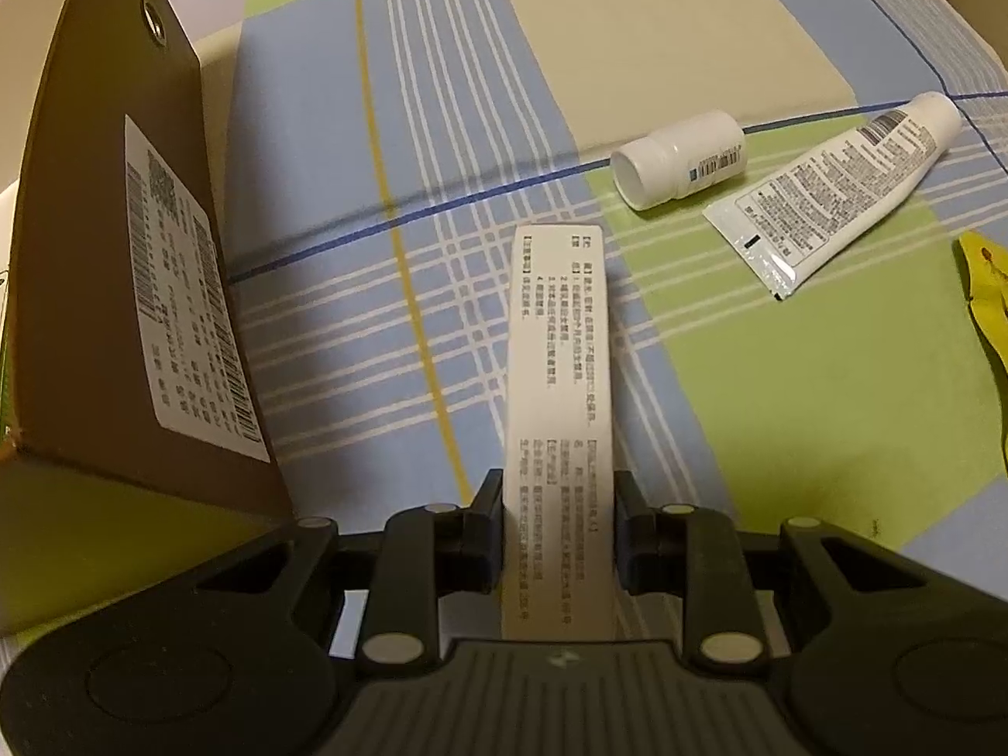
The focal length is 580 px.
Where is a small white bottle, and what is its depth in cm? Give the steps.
Position in the image: (684, 157)
Opposite edges: (667, 126), (692, 193)
Apparent span = √((692 − 667)² + (193 − 126)²) = 72 px
True span ≈ 2.4 cm
Distance = focal length × true span / apparent span = 580 × 2.4 / 72 = 19.3 cm
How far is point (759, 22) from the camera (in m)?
0.246
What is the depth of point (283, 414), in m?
0.168
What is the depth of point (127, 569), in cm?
10.1
